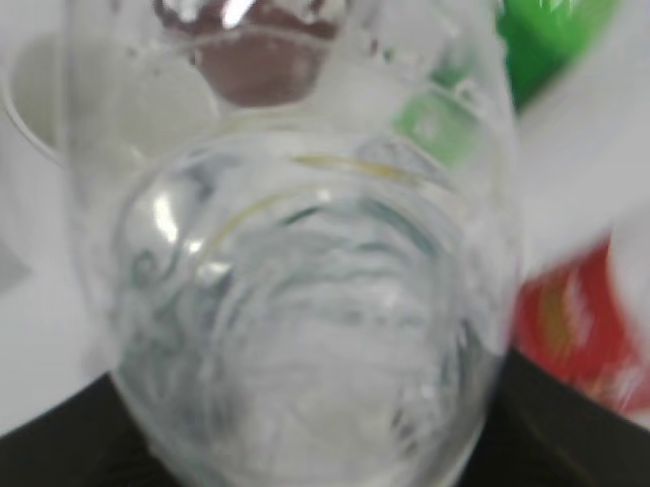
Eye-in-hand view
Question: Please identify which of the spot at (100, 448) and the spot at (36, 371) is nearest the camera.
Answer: The spot at (100, 448)

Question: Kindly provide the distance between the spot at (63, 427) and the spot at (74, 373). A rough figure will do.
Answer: 24 cm

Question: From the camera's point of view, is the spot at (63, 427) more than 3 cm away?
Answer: Yes

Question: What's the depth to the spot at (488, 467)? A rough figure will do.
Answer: 7 cm

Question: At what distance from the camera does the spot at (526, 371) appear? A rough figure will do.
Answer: 8 cm

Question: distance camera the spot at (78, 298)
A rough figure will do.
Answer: 30 cm

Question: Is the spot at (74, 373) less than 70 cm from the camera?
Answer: Yes

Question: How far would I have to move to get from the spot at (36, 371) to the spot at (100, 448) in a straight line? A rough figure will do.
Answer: 25 cm

